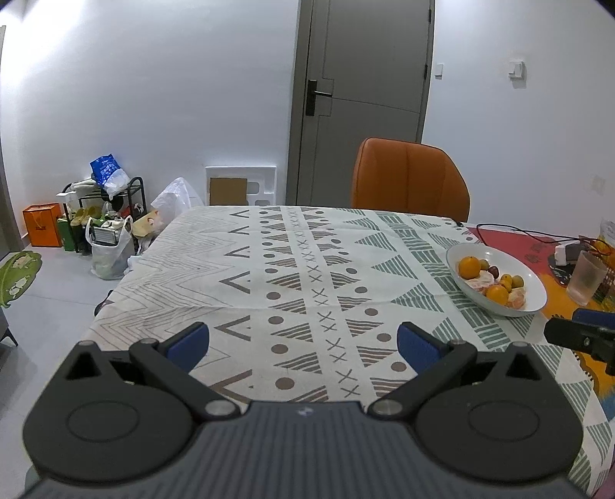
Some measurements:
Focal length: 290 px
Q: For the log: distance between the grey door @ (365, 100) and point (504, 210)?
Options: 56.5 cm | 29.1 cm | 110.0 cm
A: 110.0 cm
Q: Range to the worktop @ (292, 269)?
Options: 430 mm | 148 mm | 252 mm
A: 430 mm
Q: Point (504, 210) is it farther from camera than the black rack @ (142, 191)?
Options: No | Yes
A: No
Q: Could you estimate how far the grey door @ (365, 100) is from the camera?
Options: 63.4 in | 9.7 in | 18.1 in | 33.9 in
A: 63.4 in
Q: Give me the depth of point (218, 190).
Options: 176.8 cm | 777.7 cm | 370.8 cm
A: 176.8 cm
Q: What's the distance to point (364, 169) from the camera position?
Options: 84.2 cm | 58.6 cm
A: 84.2 cm
